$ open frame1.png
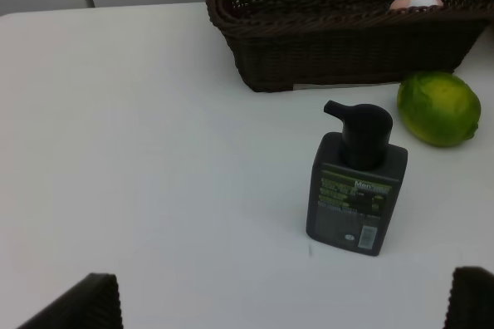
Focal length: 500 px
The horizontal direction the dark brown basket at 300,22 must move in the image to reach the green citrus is right.
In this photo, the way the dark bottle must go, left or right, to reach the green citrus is right.
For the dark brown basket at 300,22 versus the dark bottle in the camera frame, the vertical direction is up.
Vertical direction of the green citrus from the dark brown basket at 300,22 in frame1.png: down
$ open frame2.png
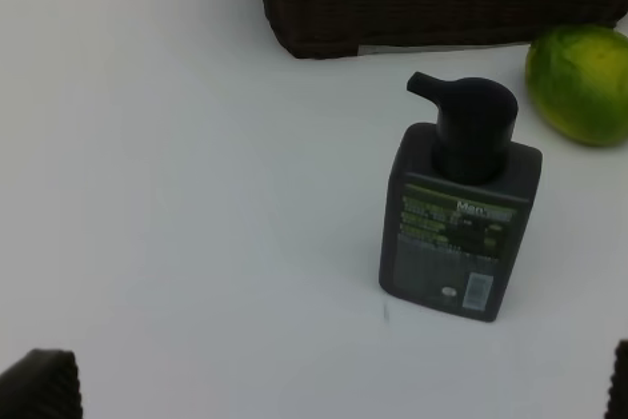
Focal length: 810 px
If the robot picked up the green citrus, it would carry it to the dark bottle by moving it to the left in the frame.
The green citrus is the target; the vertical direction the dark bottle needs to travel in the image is up.
